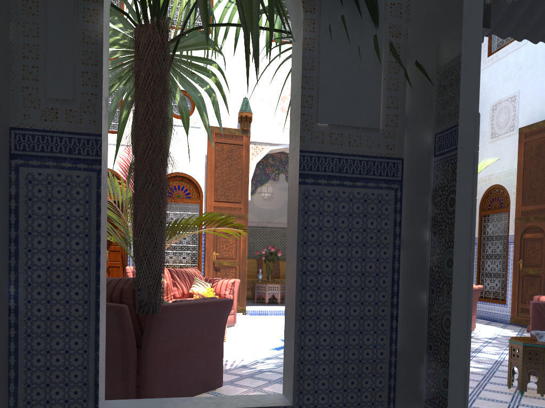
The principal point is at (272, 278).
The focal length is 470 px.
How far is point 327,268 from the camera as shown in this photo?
181 cm

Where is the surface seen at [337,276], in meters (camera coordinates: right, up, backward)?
(0.25, 0.00, -1.82)

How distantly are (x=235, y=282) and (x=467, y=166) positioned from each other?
4042mm

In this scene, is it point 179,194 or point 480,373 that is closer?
point 480,373

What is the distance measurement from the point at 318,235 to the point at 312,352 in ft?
1.49

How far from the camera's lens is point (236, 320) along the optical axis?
215 inches

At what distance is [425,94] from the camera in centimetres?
188

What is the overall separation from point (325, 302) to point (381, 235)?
0.35 metres

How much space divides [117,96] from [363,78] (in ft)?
5.48

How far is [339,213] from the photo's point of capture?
181 cm

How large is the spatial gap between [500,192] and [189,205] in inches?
200

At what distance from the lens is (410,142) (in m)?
1.88

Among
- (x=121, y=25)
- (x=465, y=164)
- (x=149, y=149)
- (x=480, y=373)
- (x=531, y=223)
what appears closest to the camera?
(x=465, y=164)

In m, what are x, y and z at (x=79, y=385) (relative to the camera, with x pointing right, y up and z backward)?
(-0.67, -0.38, -1.63)

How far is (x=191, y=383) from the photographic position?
2522 mm

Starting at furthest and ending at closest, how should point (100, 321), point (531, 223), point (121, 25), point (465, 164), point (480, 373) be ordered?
point (531, 223) > point (480, 373) > point (121, 25) > point (465, 164) > point (100, 321)

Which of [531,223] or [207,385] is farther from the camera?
[531,223]

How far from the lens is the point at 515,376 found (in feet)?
10.8

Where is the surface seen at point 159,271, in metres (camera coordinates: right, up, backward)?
(-0.50, 0.03, -2.05)

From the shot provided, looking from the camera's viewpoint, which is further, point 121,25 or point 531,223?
point 531,223

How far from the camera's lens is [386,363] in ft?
6.17

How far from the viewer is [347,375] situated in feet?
6.05

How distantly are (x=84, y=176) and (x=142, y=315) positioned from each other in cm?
88
